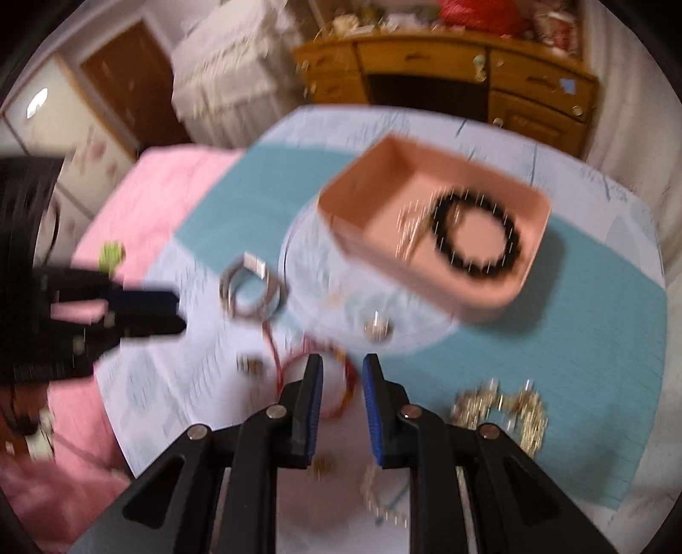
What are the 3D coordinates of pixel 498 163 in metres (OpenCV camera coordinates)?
(0.185, -0.154, 0.239)

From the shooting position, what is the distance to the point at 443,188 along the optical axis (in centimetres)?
23.9

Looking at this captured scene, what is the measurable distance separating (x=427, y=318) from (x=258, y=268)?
0.154 m

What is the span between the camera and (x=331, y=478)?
15.6 centimetres

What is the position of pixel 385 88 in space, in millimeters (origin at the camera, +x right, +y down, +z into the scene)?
(188, -866, 842)

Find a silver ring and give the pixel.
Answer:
[377,328]

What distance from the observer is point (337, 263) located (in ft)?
0.777

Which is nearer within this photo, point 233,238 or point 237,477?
point 237,477

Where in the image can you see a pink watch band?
(254, 292)

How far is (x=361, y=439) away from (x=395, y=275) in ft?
0.411

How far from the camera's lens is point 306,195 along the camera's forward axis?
295 millimetres

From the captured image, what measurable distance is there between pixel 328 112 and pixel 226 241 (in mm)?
307

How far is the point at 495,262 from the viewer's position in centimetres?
18.1

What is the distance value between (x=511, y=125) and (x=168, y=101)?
3.414 meters

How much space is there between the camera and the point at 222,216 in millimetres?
332

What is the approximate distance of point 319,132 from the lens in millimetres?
364

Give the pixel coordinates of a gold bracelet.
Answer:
(505, 408)

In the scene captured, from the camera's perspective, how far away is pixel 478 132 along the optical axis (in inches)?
10.71

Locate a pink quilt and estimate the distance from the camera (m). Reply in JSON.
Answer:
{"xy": [141, 205], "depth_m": 0.823}

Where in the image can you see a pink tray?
[482, 298]

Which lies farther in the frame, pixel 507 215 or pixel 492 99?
pixel 492 99

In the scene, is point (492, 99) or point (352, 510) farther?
point (492, 99)

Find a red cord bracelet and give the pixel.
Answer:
(294, 367)
